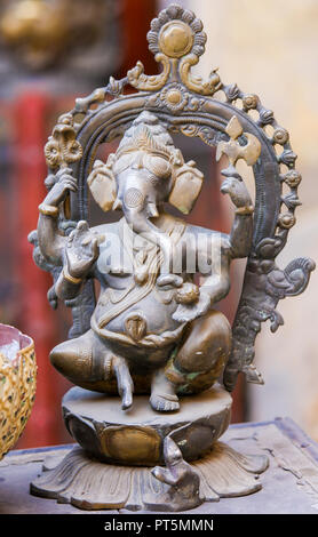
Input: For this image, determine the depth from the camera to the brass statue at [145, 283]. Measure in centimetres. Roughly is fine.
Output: 77 cm.
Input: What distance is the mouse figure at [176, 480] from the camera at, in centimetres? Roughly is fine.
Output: 72 cm.
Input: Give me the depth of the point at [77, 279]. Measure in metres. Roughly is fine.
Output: 0.77 m.
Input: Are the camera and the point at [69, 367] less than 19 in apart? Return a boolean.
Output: False
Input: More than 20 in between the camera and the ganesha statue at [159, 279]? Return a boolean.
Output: True
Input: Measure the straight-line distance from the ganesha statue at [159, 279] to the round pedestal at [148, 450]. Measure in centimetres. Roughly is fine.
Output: 12 cm.
